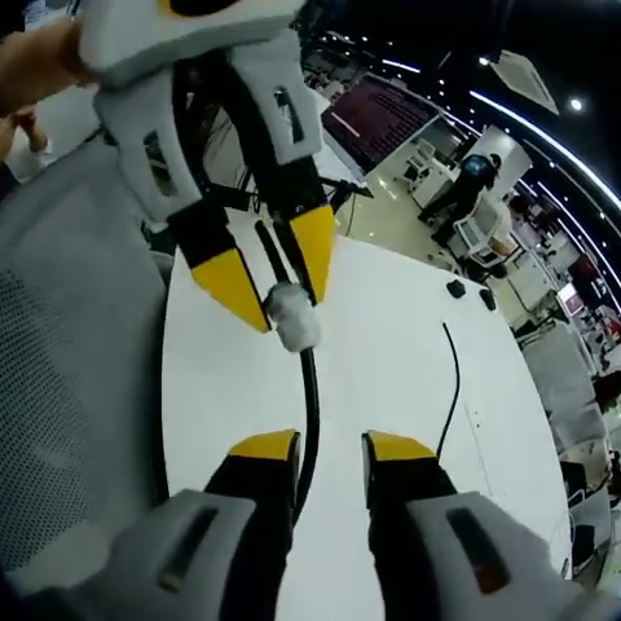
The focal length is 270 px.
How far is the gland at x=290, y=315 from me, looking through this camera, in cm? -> 11.3
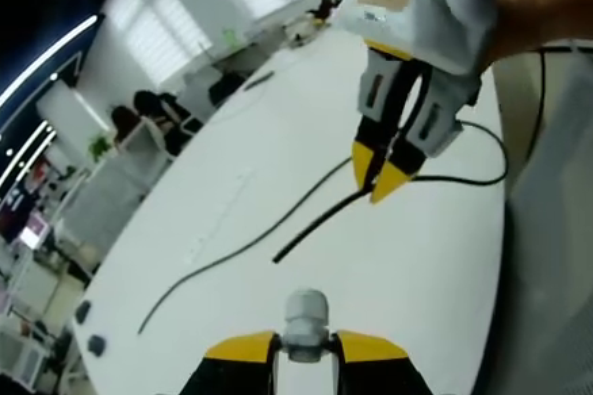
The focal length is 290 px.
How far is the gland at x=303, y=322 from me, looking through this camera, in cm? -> 11.0
